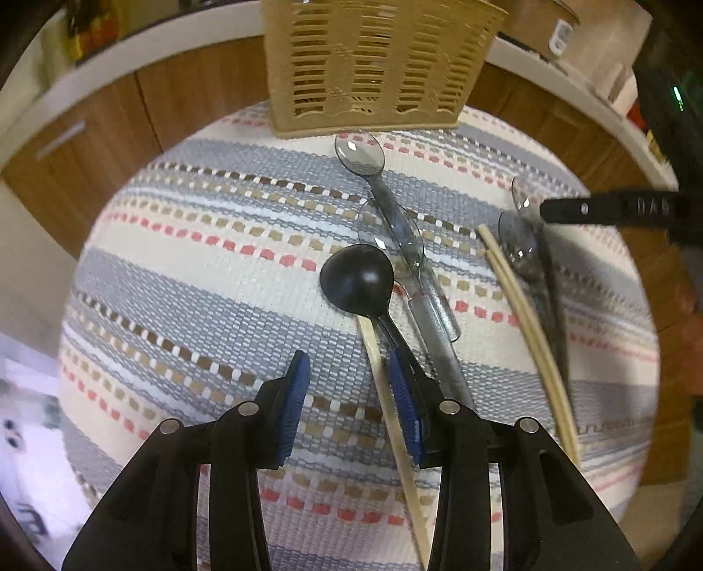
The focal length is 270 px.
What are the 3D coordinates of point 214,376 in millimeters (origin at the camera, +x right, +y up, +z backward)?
(-70, -44, -121)

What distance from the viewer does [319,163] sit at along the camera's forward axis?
18.3 centimetres

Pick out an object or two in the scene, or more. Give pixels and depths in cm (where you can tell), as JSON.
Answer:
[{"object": "striped cloth", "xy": [197, 263], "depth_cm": 14.4}, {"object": "single chopstick", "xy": [387, 395]}, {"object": "tan slotted basket", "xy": [374, 66], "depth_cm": 14.7}, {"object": "black spoon", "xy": [357, 279], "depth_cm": 13.0}]

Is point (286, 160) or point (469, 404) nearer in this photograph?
point (469, 404)

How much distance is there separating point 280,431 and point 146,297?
12.7 centimetres

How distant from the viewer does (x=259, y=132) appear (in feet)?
0.639

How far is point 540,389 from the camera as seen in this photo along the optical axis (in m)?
0.132

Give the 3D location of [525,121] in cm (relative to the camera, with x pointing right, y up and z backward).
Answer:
(35.9, 35.1, -38.8)

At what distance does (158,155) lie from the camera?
31.5cm

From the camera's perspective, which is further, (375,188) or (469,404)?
(375,188)

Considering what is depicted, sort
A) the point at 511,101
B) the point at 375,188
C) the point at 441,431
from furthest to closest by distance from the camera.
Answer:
1. the point at 511,101
2. the point at 375,188
3. the point at 441,431

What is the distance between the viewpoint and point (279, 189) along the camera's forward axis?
17.0 cm

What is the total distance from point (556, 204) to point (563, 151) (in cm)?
60.7

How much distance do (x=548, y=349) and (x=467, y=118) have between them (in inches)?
9.98

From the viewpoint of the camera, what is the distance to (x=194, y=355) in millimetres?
123

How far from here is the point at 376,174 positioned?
0.177 m

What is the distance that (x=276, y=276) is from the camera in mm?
146

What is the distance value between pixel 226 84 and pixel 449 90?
0.282 m
